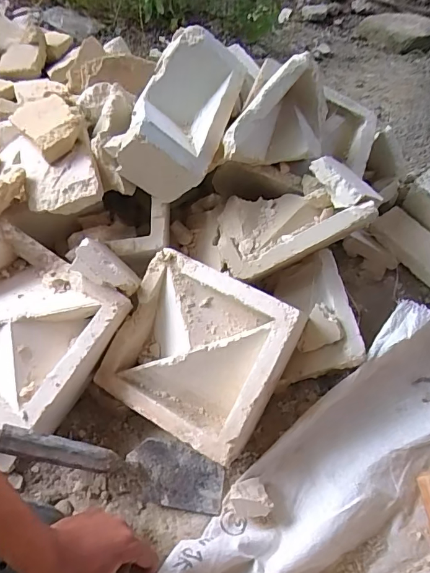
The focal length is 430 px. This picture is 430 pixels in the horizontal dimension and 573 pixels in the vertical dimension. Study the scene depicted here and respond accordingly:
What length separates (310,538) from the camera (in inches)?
19.17

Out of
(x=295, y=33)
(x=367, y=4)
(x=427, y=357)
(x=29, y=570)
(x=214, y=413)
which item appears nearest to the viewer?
(x=29, y=570)

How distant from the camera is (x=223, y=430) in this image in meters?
0.49

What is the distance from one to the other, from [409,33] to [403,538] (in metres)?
1.23

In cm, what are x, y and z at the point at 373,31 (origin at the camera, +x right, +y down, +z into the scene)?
(45.4, -73.2, 123.9)

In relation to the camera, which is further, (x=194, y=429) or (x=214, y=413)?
(x=214, y=413)

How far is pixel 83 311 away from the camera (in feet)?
1.75

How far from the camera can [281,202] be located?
593 mm

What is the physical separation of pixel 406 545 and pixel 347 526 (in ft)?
0.28

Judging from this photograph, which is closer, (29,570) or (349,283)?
(29,570)

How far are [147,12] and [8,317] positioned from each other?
0.66m

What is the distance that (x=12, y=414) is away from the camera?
1.568 ft

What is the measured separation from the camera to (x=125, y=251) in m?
0.59

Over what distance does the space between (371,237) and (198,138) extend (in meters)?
0.33

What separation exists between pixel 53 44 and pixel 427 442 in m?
0.94

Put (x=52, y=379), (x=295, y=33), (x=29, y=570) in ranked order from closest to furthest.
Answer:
(x=29, y=570) < (x=52, y=379) < (x=295, y=33)

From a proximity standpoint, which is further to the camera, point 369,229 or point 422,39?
point 422,39

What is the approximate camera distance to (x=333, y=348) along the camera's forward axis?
56.5 centimetres

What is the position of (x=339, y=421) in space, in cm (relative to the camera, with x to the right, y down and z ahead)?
(16.7, 18.1, 57.7)

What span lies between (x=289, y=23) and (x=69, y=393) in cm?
130.9

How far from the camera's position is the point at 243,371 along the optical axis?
518 mm

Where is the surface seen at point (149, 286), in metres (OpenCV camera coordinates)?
(-0.083, 0.000, 0.547)

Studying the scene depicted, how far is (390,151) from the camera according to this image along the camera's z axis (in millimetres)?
697
